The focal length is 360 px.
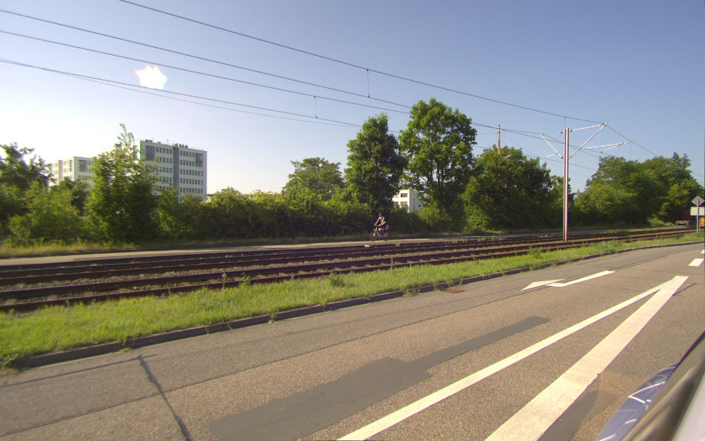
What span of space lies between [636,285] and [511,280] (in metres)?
2.60

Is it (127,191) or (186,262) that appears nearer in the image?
(186,262)

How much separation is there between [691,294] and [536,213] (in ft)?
126

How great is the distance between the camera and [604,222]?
5498 cm

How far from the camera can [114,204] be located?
18.2 metres

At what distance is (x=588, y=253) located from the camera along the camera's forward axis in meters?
14.4

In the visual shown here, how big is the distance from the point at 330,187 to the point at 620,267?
6622 centimetres

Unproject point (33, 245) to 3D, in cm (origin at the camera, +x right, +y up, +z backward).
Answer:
(-1405, -124, -1630)

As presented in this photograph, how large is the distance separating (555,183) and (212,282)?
43.7 metres

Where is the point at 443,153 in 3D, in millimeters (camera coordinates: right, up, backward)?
(8183, 5170, -31028)

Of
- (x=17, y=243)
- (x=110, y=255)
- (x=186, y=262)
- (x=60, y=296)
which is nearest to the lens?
(x=60, y=296)

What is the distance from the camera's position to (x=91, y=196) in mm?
17810

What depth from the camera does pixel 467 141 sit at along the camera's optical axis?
3130 centimetres

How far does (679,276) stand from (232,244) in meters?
18.6

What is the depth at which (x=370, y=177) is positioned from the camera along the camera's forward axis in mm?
27607

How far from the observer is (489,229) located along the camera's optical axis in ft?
121

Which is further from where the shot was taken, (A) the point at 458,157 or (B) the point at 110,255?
(A) the point at 458,157

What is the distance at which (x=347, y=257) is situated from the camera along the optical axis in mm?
14828

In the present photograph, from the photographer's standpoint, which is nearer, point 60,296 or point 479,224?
point 60,296

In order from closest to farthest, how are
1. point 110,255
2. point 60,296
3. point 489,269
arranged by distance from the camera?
1. point 60,296
2. point 489,269
3. point 110,255

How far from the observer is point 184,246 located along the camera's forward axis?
19.0m

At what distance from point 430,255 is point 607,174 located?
215 ft

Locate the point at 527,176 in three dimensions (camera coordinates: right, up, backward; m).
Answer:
(19.93, 4.23, -40.55)
